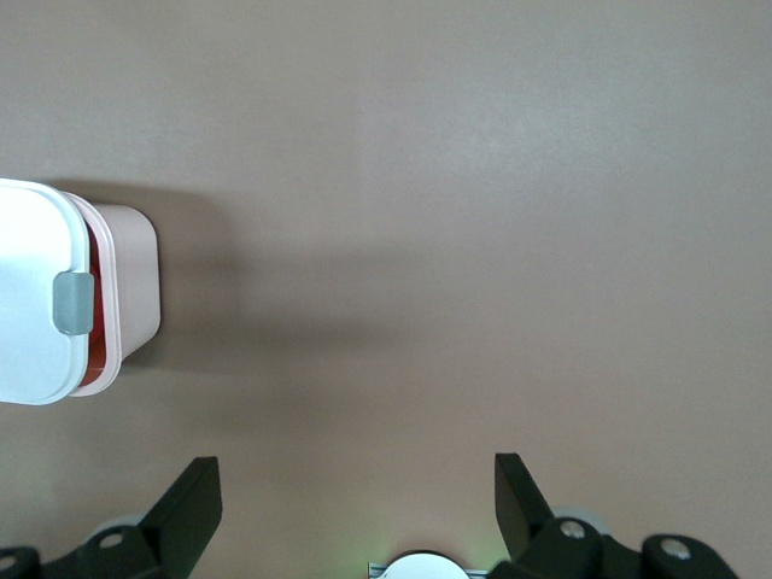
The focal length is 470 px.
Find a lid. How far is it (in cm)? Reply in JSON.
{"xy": [46, 282], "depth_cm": 47.8}
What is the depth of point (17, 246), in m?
0.47
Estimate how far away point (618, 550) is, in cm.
10.4
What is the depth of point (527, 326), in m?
0.62
